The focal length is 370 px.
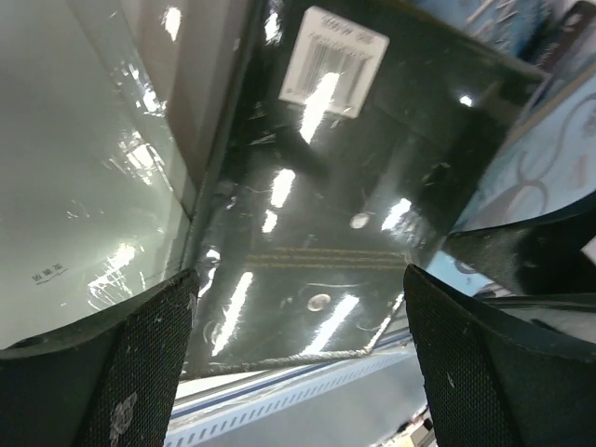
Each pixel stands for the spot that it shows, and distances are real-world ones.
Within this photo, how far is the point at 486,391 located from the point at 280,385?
330mm

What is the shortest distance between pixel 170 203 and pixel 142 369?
0.086 m

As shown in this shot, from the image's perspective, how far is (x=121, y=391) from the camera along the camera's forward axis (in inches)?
3.36

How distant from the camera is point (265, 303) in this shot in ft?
0.644

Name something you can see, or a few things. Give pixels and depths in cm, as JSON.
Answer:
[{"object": "barcoded black book", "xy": [335, 214], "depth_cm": 18.0}]

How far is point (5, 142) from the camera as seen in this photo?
115 millimetres

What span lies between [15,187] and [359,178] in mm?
135

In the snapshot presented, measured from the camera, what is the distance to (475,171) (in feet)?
0.668

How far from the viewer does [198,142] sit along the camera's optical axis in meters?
0.171

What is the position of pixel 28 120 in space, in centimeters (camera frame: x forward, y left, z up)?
(11.5, 8.7, 3.3)

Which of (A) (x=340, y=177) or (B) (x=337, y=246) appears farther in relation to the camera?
(B) (x=337, y=246)

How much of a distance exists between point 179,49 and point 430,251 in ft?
0.579

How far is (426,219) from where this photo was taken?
0.209 meters

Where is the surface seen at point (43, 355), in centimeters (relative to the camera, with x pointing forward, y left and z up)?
(6.2, 4.5, -2.3)

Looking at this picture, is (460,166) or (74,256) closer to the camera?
(74,256)

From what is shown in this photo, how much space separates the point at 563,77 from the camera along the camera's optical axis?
0.227m

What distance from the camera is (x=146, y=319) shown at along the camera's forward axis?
9.9 cm
